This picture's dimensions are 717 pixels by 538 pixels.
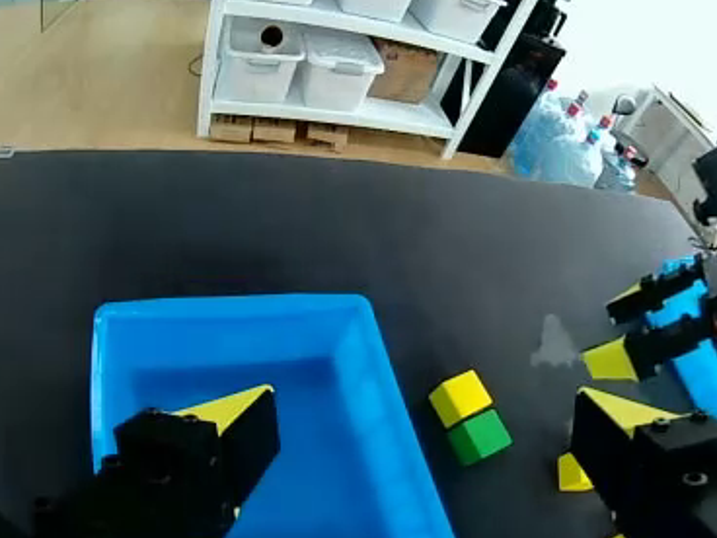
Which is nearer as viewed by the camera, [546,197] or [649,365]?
[649,365]

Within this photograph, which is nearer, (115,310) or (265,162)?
(115,310)

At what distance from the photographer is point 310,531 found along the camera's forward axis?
0.22 meters

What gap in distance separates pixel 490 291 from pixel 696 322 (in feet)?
0.74

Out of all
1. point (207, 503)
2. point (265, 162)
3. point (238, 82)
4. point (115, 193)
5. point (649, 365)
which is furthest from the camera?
point (238, 82)

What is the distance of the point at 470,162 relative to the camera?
6.160ft

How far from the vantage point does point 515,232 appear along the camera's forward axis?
0.46 metres

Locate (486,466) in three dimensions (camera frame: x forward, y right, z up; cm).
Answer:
(27.8, 9.2, -15.4)

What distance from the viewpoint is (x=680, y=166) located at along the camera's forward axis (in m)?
2.38

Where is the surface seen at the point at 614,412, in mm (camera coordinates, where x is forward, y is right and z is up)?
(86, 64, -39)

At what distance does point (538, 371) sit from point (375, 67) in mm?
1372

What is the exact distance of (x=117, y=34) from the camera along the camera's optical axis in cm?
181.4

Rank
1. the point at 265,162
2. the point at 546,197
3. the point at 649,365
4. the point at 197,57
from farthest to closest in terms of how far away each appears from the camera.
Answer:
the point at 197,57, the point at 546,197, the point at 265,162, the point at 649,365

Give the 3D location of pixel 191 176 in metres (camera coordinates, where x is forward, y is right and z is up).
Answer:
(0.372, -0.166, 0.087)

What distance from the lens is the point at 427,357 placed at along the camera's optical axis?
328mm

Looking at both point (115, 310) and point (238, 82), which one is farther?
point (238, 82)

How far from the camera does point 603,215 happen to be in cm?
56.3

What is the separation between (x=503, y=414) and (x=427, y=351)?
84mm

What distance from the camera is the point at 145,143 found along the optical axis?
1401 millimetres

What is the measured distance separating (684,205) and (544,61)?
1914 mm

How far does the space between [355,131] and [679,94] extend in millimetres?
2467

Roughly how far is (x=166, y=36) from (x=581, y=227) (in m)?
2.38

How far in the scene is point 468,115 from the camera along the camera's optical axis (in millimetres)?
1688
